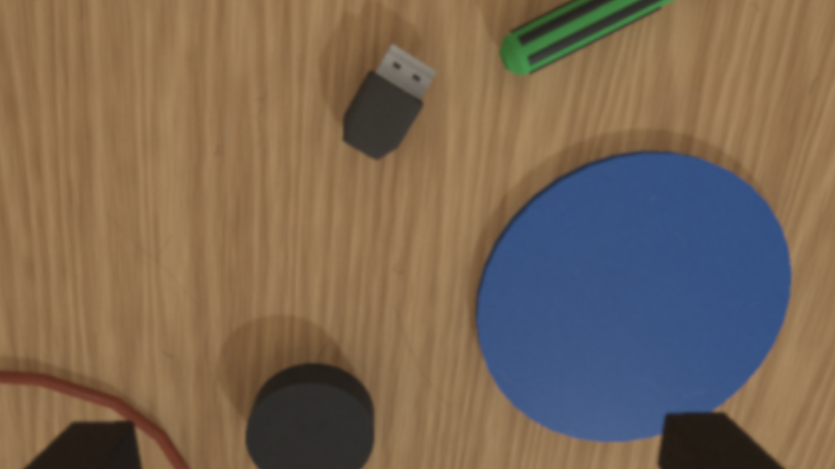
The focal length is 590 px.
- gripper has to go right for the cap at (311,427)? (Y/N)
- N.
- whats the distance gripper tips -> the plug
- About 9.7 centimetres.
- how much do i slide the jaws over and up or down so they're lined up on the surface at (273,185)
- Left: 3.7 centimetres, up: 0.9 centimetres.
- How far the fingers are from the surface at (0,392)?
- About 16.9 centimetres.
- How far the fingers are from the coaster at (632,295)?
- About 12.7 centimetres.
